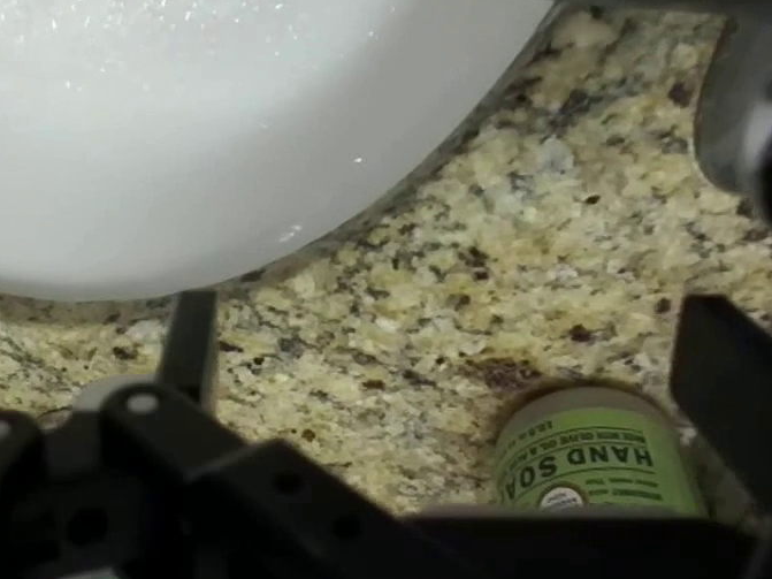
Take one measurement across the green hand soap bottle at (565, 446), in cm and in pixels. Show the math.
True size ≈ 6.5 cm
Edge pixels: (493, 445), (687, 450)
Apparent size = sqrt((687 - 493)^2 + (450 - 445)^2) = 194 px
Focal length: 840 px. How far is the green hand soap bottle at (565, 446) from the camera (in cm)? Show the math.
Depth = focal length * true size / apparent size = 840 * 6.5 / 194 = 28.1 cm
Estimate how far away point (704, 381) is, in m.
0.150
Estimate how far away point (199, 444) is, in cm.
10.6
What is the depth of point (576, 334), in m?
0.291
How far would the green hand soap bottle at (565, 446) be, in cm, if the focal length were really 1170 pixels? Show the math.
Depth = focal length * true size / apparent size = 1170 * 6.5 / 194 = 39.2 cm
